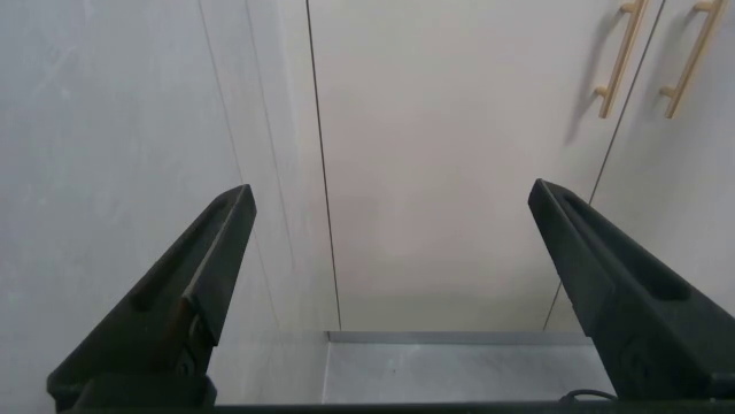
Operator: If I'm looking through this camera, how far away is the point at [477, 176] in mm?
Robot: ~665 millimetres
Operator: Looking at this photo, what's the depth of the point at [531, 366] in mm?
Robot: ~825 millimetres
Operator: Pick the farther one: the point at [502, 198] or the point at [527, 373].
Robot: the point at [527, 373]
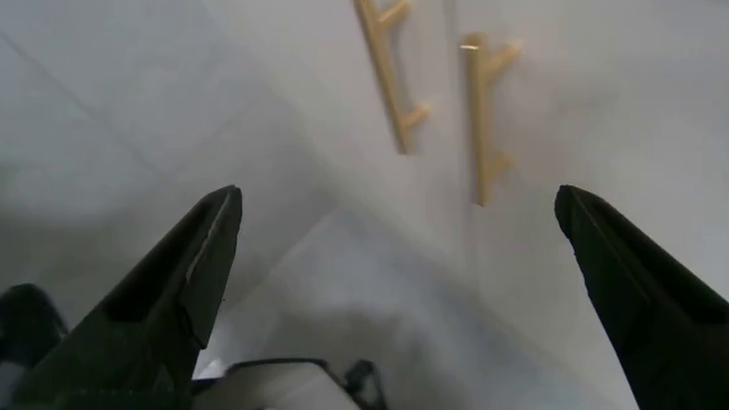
Operator: If I'm looking through this camera, how far away is the point at [358, 348] in mm?
Robot: ~872 millimetres
Operator: Looking at this photo, what's the depth of the point at [339, 248] in mm?
Robot: ~987 millimetres
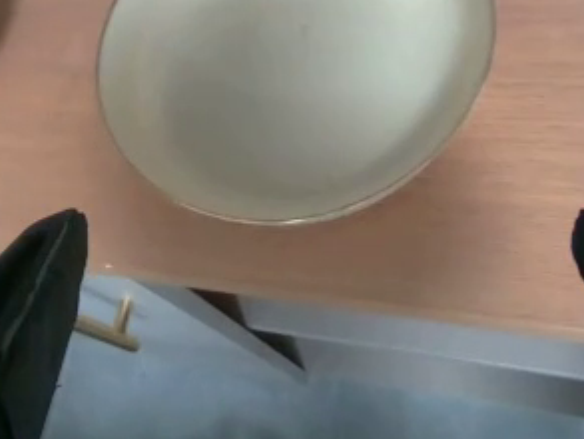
Operator: If I'm looking through this camera, how far away is the point at [429, 86] in mm?
Robot: ~238 millimetres
Operator: Looking at this photo, what's the depth of the point at [126, 270] in mm?
Robot: ~249 millimetres
